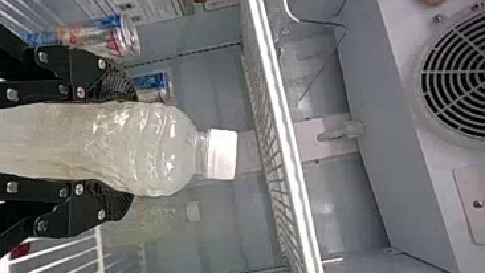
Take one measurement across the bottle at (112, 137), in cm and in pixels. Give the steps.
Real size ≈ 4.5 cm
Edges: (110, 185), (114, 100)
Size in pixels = √((114 - 110)² + (185 - 100)²) = 85 px
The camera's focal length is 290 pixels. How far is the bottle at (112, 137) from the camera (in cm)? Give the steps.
Depth = focal length · real size / size in pixels = 290 · 4.5 / 85 = 15.4 cm
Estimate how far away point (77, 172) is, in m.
0.14
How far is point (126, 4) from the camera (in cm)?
43.7
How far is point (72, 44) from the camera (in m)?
0.32
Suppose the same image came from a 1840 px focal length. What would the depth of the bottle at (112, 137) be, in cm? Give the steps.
Depth = focal length · real size / size in pixels = 1840 · 4.5 / 85 = 97.4 cm
